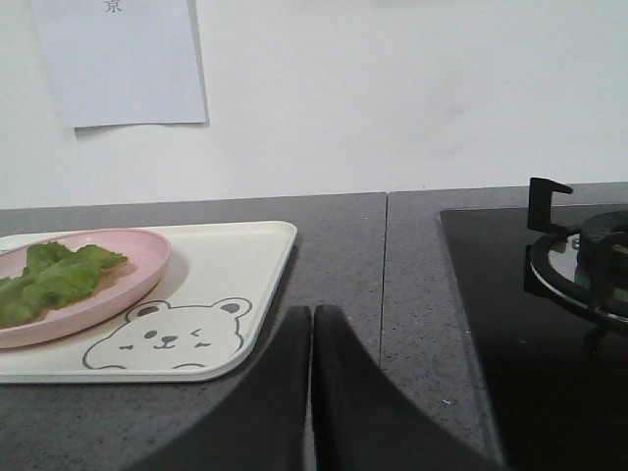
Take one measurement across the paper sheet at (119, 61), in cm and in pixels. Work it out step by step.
Physical span ≈ 21.8 cm
Edges: (46, 66), (200, 57)
Span in the image = sqrt((200 - 46)^2 + (66 - 57)^2) = 154 px
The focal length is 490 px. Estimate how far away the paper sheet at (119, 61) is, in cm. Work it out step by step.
Depth = focal length * physical span / span in the image = 490 * 21.8 / 154 = 69.4 cm
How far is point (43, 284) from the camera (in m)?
0.424
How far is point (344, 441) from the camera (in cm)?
6.5
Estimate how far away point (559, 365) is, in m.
0.296
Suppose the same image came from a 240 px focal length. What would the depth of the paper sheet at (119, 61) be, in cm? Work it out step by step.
Depth = focal length * physical span / span in the image = 240 * 21.8 / 154 = 34.0 cm
